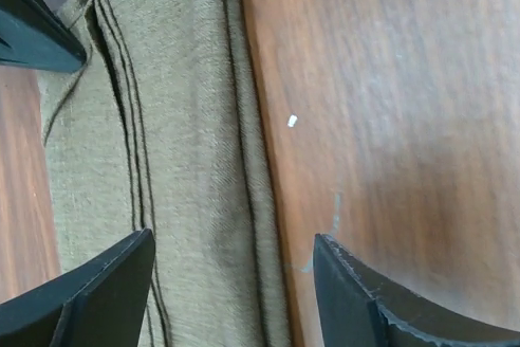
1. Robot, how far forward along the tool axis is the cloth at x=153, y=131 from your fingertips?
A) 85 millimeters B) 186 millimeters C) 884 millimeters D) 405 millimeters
A) 85 millimeters
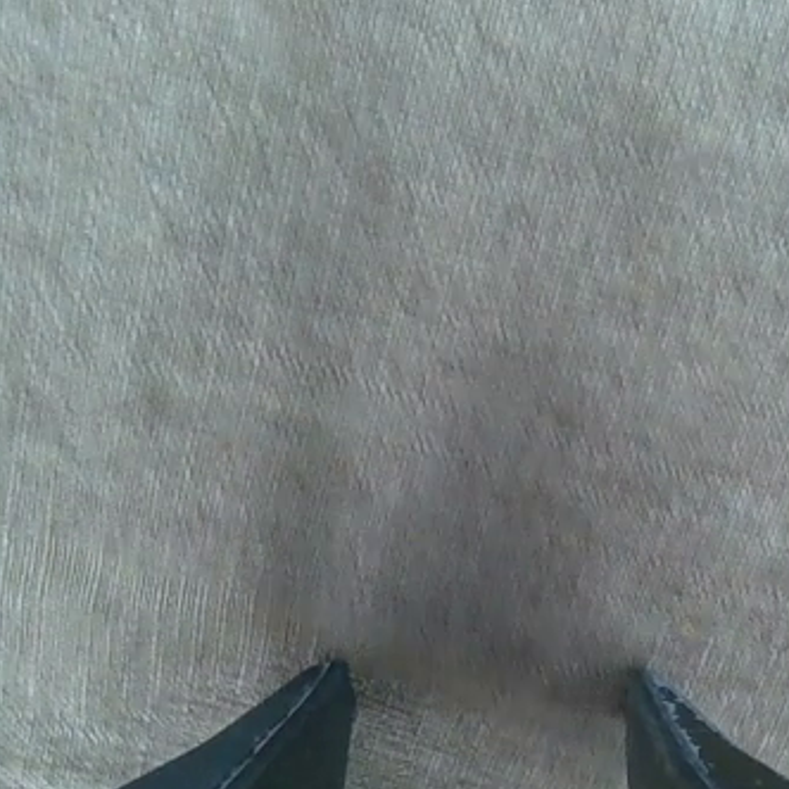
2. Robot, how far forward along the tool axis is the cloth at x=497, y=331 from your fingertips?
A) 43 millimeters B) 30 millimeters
B) 30 millimeters
